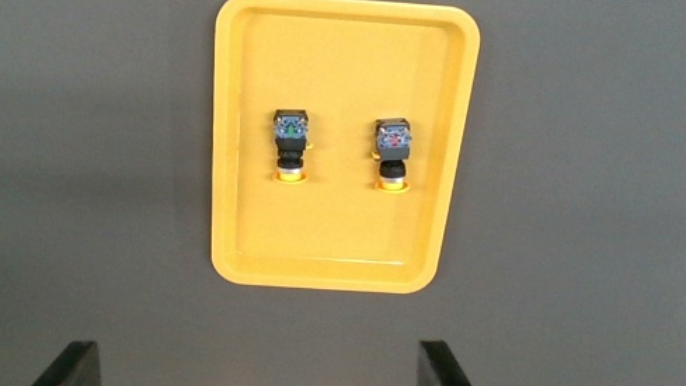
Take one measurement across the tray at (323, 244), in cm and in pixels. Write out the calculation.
Real size ~ 26.6 cm
Edge pixels: (211, 135), (459, 153)
Size in pixels = sqrt((459 - 211)**2 + (153 - 135)**2) = 249 px
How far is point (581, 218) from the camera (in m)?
0.64
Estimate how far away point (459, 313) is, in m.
0.69
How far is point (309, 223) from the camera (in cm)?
64.7
